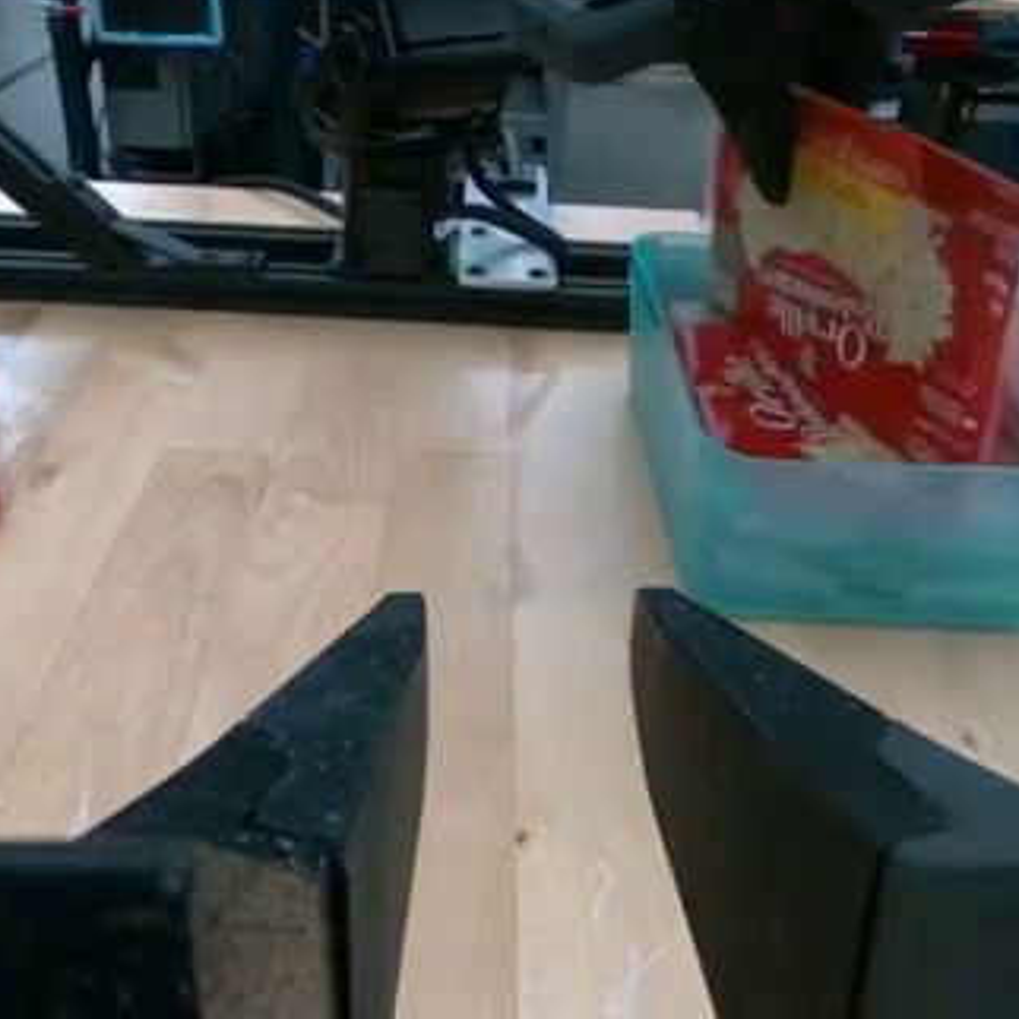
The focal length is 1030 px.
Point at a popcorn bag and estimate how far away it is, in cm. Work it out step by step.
Pixel: (875, 273)
Endpoints: (824, 399), (911, 138)
Span in the image = √((911 − 824)² + (399 − 138)²) = 275 px
Real span ≈ 8.7 cm
Distance from the camera = focal length × real span / span in the image = 1030 × 8.7 / 275 = 32.6 cm
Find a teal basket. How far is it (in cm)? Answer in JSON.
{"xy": [909, 545], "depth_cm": 31.2}
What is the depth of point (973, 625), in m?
0.331
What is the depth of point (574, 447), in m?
0.423
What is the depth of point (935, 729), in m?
0.299
